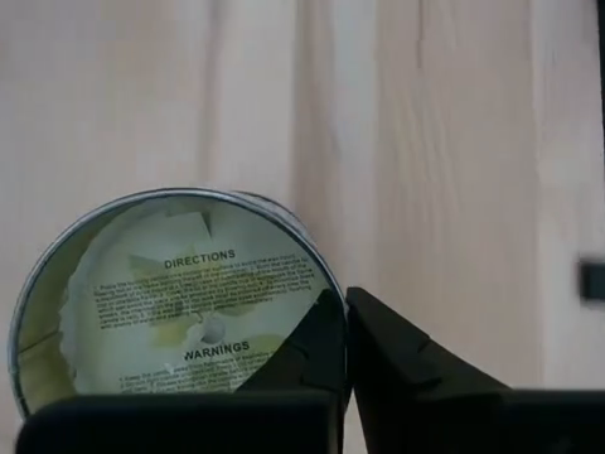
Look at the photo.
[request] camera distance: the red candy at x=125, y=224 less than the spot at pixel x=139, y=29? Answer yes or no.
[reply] no red candy in this image
